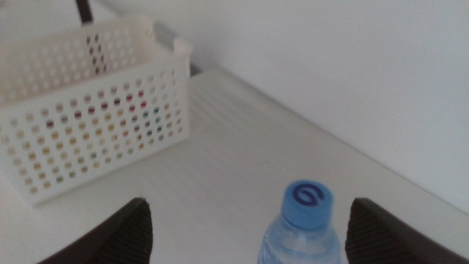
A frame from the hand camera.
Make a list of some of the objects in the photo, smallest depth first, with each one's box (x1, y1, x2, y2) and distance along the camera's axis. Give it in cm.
1. blue plastic bottle: [258, 180, 341, 264], 20.3 cm
2. white plastic basket: [0, 16, 191, 205], 36.9 cm

